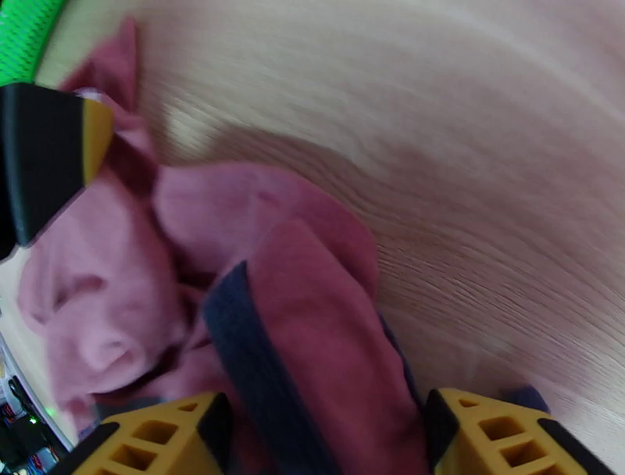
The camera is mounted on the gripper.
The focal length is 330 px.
- Given pixel 482,289 and pixel 228,366, return the one closer to the camera.
- Pixel 228,366
- Estimate the camera's range to pixel 504,151. I need it in cm.
- 9.9 cm
- Is it the case that pixel 444,43 is closer to the camera than pixel 163,461? Write 1 for yes and 0 for no.
- 0
- What's the depth to pixel 583,299 (cm)?
- 9.6 cm
